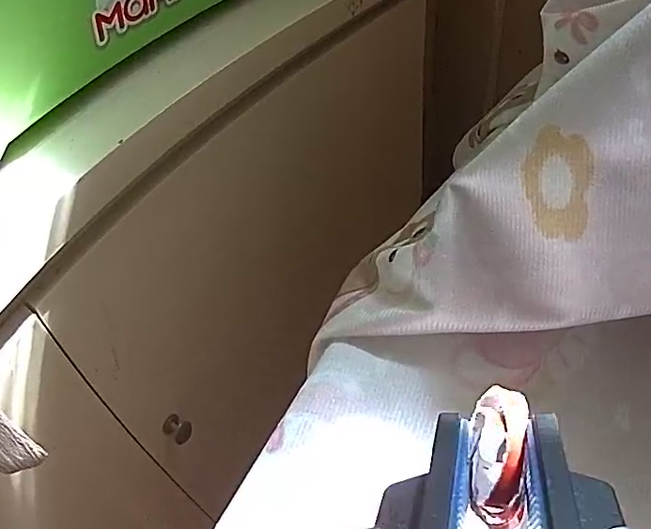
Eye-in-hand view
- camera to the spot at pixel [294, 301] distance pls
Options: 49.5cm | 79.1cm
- 49.5cm
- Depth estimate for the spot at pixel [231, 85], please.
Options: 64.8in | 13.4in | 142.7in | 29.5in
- 13.4in
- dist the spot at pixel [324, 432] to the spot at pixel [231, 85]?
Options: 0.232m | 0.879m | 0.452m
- 0.232m
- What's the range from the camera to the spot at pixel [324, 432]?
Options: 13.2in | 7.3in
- 7.3in
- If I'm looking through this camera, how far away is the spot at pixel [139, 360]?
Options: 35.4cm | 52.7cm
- 35.4cm
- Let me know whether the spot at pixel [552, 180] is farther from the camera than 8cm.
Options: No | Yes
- Yes
